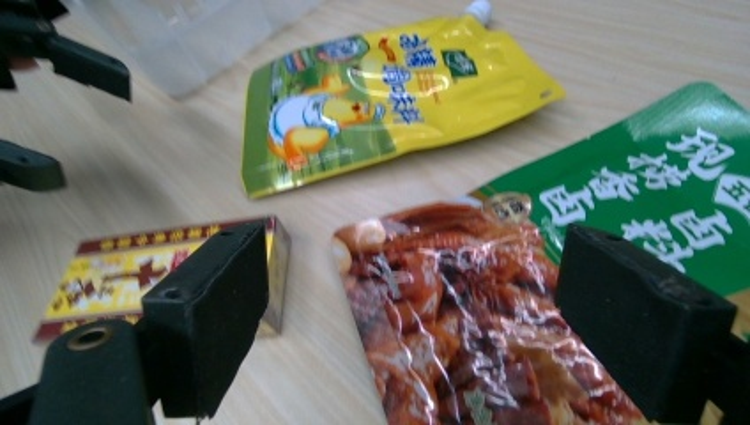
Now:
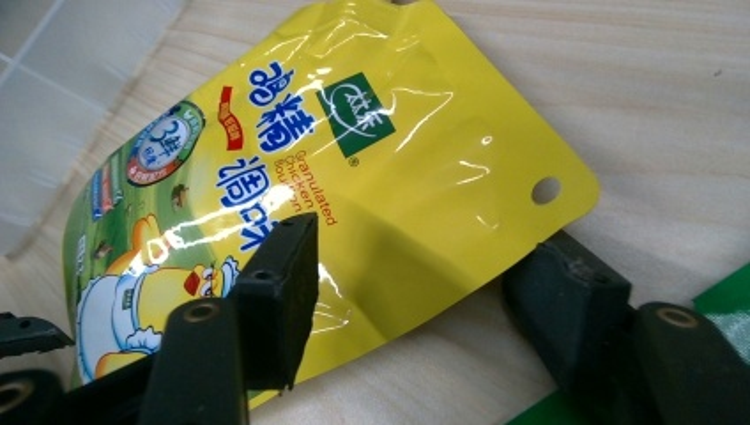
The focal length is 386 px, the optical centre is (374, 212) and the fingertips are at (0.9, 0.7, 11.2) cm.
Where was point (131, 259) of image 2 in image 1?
[321, 90]
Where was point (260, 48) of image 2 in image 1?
[406, 27]
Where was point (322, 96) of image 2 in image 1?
[443, 53]
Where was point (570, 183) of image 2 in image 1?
[555, 92]
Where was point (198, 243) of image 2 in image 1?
[364, 92]
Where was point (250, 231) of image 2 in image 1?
[395, 93]
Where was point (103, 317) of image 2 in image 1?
[296, 112]
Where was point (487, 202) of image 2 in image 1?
[518, 99]
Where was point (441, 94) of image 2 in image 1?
[503, 66]
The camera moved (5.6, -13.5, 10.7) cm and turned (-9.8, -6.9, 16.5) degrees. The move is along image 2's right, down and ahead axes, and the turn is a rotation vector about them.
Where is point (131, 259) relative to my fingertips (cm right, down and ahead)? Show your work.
Same point in image 1: (321, 90)
Lens distortion: small
With the camera's turn undone = (321, 90) rotated by (9.8, 6.9, -16.5) degrees = (321, 31)
Parallax in y = 31 - 259 = -228 px
Pixels from centre = 31 - 212 = -181 px
Depth = (focal length * move down - pixels from centre * move ahead) / parallax = (386 * (-13.5) - (-181) * 10.7) / (-228) = (-5211 - (-1936.7)) / (-228) = -3274.3 / (-228) = 14.4 cm
Right of the camera = (x - centre x) * depth / focal length = (131 - 374) * 14.4 / 386 = -9.1 cm
Down from the camera = (y - centre y) * depth / focal length = (259 - 212) * 14.4 / 386 = 1.8 cm
Offset = (right, down, depth) - fingertips = (-9.1, 1.8, 14.4) - (0.9, 0.7, 11.2) = (-10.0, 1.1, 3.2) cm
If I closed now, would that point be between the fingertips? no
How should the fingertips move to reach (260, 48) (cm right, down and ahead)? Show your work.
Same point in image 1: (406, 27)
Lens distortion: small
With the camera's turn undone = (406, 27) rotated by (9.8, 6.9, -16.5) degrees = (388, -73)
Parallax in x = 388 - 260 = 128 px
Pixels from centre = 388 - 374 = 14 px
Depth = (focal length * move right - pixels from centre * move ahead) / parallax = (386 * 5.6 - 14 * 10.7) / 128 = (2161.6 - 149.8) / 128 = 2011.8 / 128 = 15.7 cm
Right of the camera = (x - centre x) * depth / focal length = (260 - 374) * 15.7 / 386 = -4.6 cm
Down from the camera = (y - centre y) * depth / focal length = (48 - 212) * 15.7 / 386 = -6.7 cm
Offset = (right, down, depth) - fingertips = (-4.6, -6.7, 15.7) - (0.9, 0.7, 11.2) = (-5.5, -7.4, 4.5) cm
If I closed now, would that point be between the fingertips? no
